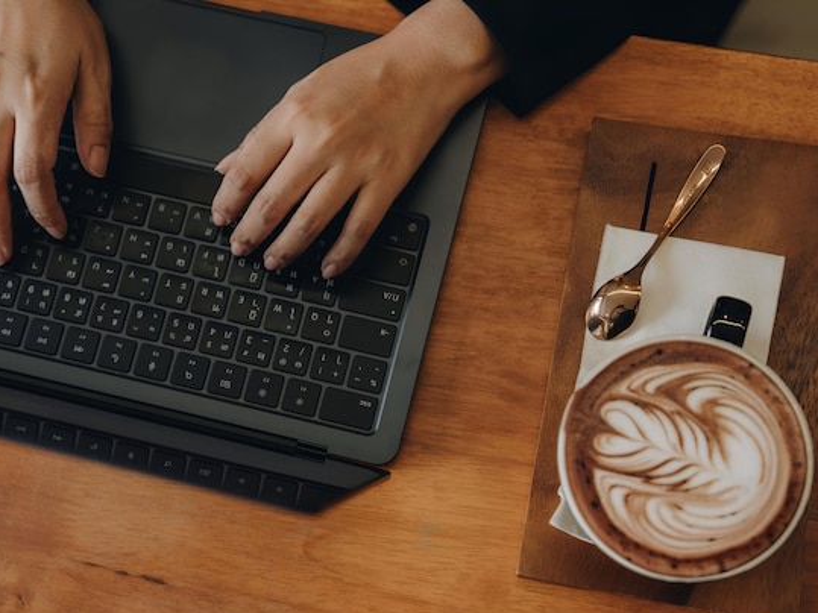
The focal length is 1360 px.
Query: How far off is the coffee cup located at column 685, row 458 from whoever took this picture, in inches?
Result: 24.0
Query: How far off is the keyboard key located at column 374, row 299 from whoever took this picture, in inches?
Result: 27.4
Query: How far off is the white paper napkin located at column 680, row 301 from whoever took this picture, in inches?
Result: 26.9
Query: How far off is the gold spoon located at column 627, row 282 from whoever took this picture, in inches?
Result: 26.9
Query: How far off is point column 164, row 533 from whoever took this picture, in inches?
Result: 27.2
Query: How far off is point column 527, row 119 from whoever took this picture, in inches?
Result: 28.6
